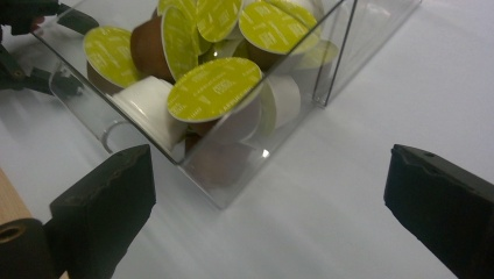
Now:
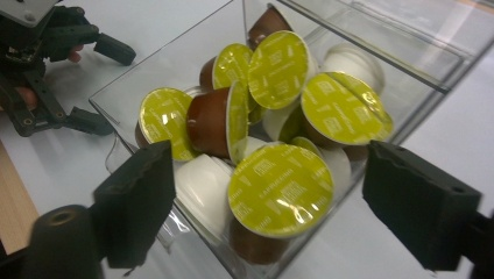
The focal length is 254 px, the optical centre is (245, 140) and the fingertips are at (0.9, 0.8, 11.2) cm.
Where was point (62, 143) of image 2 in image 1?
[27, 110]
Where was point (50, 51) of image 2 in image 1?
[8, 19]
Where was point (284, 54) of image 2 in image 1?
out of view
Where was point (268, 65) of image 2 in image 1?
[211, 2]
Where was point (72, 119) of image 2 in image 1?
[33, 79]
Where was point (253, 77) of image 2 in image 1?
[200, 17]
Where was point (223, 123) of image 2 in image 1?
[160, 42]
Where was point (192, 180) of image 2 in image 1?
[135, 96]
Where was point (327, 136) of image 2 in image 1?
[262, 48]
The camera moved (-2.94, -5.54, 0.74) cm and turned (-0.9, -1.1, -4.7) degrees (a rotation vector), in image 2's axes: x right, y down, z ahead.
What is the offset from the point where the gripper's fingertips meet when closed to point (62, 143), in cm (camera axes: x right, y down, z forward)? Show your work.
Match in image 1: (27, 110)
Lens distortion: small
Corrected for the turn = (27, 110) rotated by (0.9, 1.1, 4.7) degrees = (38, 89)
Shift in y = 89 - 143 = -54 px
Pixels from centre = 89 - 140 = -51 px
Depth = (focal length × move down - pixels from centre × move ahead) / shift = (254 × (-5.54) - (-51) × 0.74) / (-54) = (-1407.16 - (-37.74)) / (-54) = -1369.42 / (-54) = 25.4 cm
Right of the camera ≈ -18.6 cm
Down from the camera ≈ 0.3 cm
Offset = (right, down, depth) - fingertips = (-18.6, 0.3, 25.4) - (0.9, 0.8, 11.2) = (-19.5, -0.5, 14.2) cm
Between the fingers? no
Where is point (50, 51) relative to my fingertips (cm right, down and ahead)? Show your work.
Match in image 1: (8, 19)
Lens distortion: small
Corrected for the turn = (8, 19) rotated by (0.9, 1.1, 4.7) degrees = (26, -3)
Shift in y = -3 - 51 = -54 px
Pixels from centre = -3 - 140 = -143 px
Depth = (focal length × move down - pixels from centre × move ahead) / shift = (254 × (-5.54) - (-143) × 0.74) / (-54) = (-1407.16 - (-105.82)) / (-54) = -1301.34 / (-54) = 24.1 cm
Right of the camera ≈ -18.8 cm
Down from the camera ≈ -8.5 cm
Offset = (right, down, depth) - fingertips = (-18.8, -8.5, 24.1) - (0.9, 0.8, 11.2) = (-19.7, -9.3, 12.9) cm
Between the fingers? no
